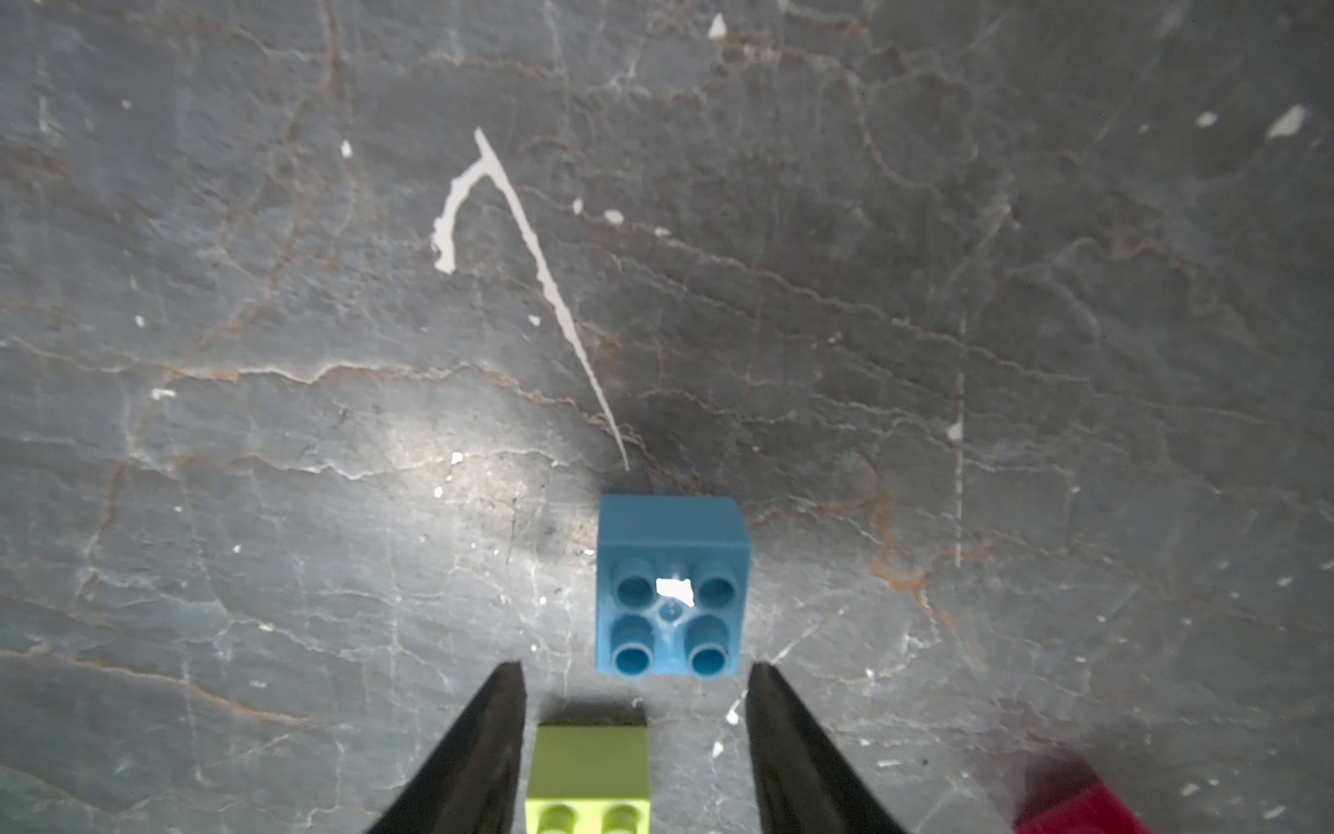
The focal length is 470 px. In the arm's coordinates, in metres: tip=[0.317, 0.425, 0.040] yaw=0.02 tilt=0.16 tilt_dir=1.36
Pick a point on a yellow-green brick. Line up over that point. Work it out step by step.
Yellow-green brick: at (588, 780)
Going straight down, the gripper lands at: (644, 665)
Offset right in the picture ≈ -0.014 m
Offset up in the picture ≈ -0.044 m
Picture right, in the arm's axes = (cos(yaw), sin(yaw)) = (cos(0.02), sin(0.02)) = (1.000, 0.020)
Picture up, in the arm's axes = (-sin(yaw), cos(yaw)) = (-0.020, 1.000)
Move = offset right * picture right + offset up * picture up = -0.014 * (1.000, 0.020) + (-0.044) * (-0.020, 1.000) = (-0.013, -0.044) m
Target = tip + move = (0.317, 0.425) + (-0.013, -0.044) = (0.304, 0.381) m
Distance to move = sqrt((-0.013)^2 + (-0.044)^2) = 0.046 m
Already lined up (within 0.02 m)? 0.046 >= 0.02, so no
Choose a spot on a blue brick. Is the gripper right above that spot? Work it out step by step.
Blue brick: at (668, 584)
Going straight down, the gripper lands at: (644, 665)
Offset right in the picture ≈ 0.004 m
Offset up in the picture ≈ 0.017 m
Picture right, in the arm's axes = (cos(yaw), sin(yaw)) = (cos(0.02), sin(0.02)) = (1.000, 0.020)
Picture up, in the arm's axes = (-sin(yaw), cos(yaw)) = (-0.020, 1.000)
Move = offset right * picture right + offset up * picture up = 0.004 * (1.000, 0.020) + 0.017 * (-0.020, 1.000) = (0.004, 0.017) m
Target = tip + move = (0.317, 0.425) + (0.004, 0.017) = (0.321, 0.442) m
Distance to move = sqrt(0.004^2 + 0.017^2) = 0.017 m
Lined up (within 0.02 m)? 0.017 < 0.02, so yes
